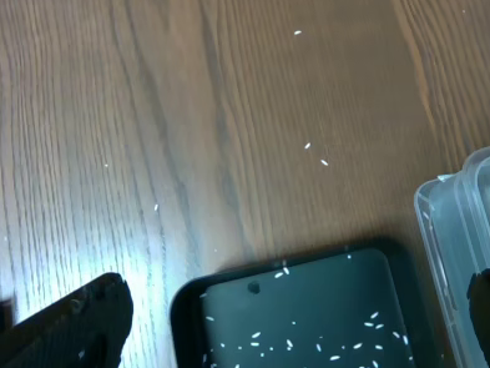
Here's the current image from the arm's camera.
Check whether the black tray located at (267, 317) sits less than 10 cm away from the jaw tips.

No.

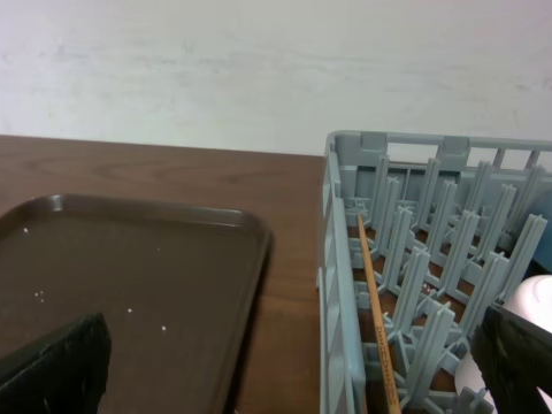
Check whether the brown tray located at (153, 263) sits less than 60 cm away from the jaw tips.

Yes.

